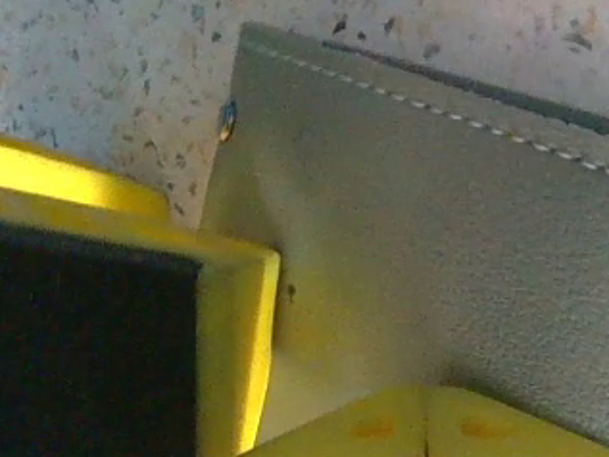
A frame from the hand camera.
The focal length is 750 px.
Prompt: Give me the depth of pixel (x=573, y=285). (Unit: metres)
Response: Around 0.085m

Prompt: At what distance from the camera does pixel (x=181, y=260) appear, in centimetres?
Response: Around 8.2cm

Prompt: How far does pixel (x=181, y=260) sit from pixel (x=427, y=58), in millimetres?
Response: Around 53mm

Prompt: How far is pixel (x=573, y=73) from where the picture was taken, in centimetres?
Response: Around 10.0cm

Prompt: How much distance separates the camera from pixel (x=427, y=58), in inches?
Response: Around 4.4in

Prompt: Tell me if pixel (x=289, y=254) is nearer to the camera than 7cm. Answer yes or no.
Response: No

